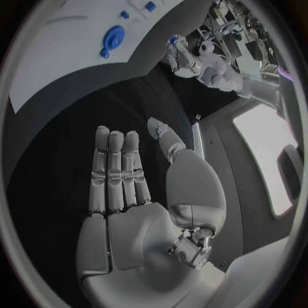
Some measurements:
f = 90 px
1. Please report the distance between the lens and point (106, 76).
10.2 inches
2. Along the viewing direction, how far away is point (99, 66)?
7.3 inches
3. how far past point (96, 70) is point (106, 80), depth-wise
3.8 inches
